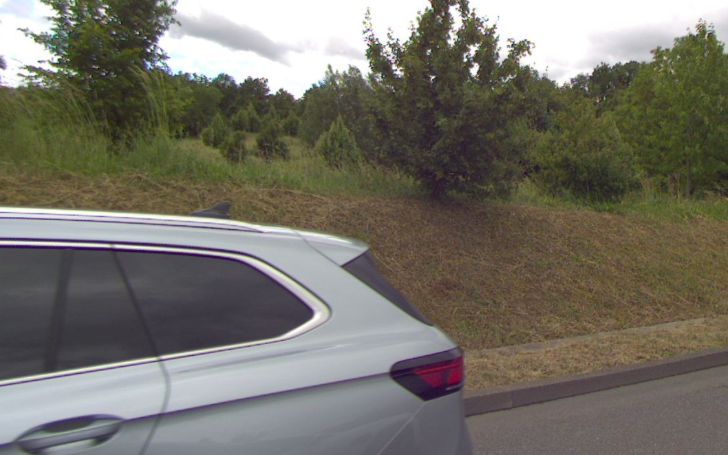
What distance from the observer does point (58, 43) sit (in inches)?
412

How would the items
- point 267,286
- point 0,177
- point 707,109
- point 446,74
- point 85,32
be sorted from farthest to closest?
point 707,109 > point 85,32 > point 446,74 > point 0,177 > point 267,286

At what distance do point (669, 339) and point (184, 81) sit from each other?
862 cm

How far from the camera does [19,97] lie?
8.85 meters

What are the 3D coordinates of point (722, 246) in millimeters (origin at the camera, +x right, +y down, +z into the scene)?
(6322, 328, 11266)

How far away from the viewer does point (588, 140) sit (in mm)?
12412

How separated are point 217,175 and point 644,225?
22.9ft

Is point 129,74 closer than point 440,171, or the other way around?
point 440,171

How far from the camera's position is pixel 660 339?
692cm

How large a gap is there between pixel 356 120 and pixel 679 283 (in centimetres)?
6338

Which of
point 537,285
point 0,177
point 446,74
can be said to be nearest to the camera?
point 537,285

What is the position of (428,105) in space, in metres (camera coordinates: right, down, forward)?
(0.91, -1.63, 9.33)

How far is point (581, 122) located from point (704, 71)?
170 inches

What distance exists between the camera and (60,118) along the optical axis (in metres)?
9.88

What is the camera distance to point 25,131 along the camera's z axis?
7.97 meters

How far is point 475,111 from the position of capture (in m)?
8.24

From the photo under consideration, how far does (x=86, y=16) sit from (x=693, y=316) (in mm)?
9322

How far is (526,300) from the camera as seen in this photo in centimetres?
266

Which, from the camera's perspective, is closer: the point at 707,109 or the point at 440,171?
the point at 440,171

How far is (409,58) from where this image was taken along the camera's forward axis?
336 inches

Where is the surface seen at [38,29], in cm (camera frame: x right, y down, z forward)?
(-484, -289, 1084)

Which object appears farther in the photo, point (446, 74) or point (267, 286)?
point (446, 74)

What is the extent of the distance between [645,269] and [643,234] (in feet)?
4.22
